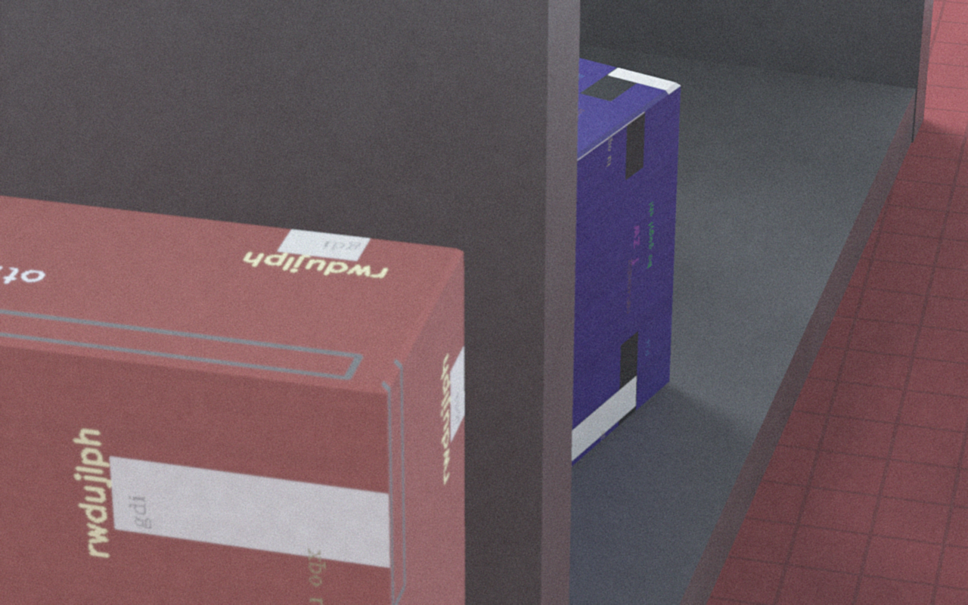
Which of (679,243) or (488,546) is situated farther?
(679,243)

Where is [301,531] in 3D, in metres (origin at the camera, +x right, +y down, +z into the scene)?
(-0.022, 0.027, 0.336)

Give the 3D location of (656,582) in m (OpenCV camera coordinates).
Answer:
(0.035, 0.057, 0.583)

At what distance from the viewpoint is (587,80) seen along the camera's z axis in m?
0.617

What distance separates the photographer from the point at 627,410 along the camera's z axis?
25.07 inches

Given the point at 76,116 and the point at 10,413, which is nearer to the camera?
the point at 10,413

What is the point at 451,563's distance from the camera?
0.370 meters

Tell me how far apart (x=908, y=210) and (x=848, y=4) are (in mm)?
64

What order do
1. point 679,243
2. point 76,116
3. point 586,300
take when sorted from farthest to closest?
point 679,243 → point 586,300 → point 76,116

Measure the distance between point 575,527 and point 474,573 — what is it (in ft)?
0.462

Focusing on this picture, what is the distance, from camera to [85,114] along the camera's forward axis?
1.455 ft

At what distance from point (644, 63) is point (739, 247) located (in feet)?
0.374

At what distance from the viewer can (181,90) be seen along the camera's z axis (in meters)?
0.436

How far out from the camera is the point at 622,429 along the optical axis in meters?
0.635

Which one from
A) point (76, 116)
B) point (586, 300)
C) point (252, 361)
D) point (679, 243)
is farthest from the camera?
point (679, 243)

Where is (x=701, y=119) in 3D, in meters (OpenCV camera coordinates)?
(0.060, -0.050, 0.778)

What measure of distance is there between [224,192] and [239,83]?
0.063 feet

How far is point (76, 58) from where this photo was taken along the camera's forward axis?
17.29 inches

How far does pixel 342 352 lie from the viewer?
331mm

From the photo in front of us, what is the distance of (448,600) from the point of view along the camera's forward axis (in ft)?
1.215

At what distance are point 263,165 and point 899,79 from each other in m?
0.391

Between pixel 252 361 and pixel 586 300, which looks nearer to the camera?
pixel 252 361

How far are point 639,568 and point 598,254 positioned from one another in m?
0.068
